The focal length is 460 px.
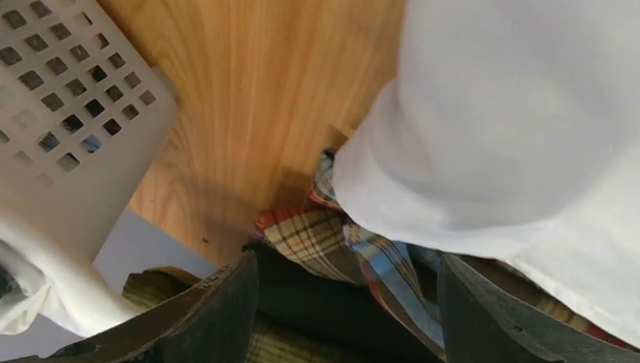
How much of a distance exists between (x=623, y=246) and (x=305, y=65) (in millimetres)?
142

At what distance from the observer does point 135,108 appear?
8.82 inches

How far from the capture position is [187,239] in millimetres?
391

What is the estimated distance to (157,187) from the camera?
0.35 m

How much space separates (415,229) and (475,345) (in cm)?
6.1

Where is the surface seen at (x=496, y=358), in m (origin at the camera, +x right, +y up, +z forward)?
(0.035, -0.035, 0.085)

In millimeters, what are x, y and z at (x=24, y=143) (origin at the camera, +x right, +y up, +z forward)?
(-111, 14, 178)

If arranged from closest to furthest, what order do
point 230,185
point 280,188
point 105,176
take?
point 105,176 < point 280,188 < point 230,185

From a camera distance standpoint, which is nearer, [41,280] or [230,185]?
[41,280]

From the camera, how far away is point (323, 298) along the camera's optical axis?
9.45 inches

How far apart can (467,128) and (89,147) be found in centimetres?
15.5

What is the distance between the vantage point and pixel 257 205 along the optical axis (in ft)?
0.96

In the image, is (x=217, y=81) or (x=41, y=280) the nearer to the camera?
(x=41, y=280)

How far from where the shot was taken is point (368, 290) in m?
0.24

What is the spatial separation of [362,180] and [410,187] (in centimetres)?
1.9

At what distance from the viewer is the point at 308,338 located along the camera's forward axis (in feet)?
0.77

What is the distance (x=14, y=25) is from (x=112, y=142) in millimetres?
56

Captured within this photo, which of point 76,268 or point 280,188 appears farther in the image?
point 280,188

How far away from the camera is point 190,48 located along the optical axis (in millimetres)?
225

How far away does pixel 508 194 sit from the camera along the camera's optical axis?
0.14m

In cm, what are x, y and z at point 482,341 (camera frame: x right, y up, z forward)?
(3.5, -3.4, 9.4)

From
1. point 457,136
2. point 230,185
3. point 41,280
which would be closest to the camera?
point 457,136

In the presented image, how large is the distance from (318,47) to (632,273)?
0.487 feet
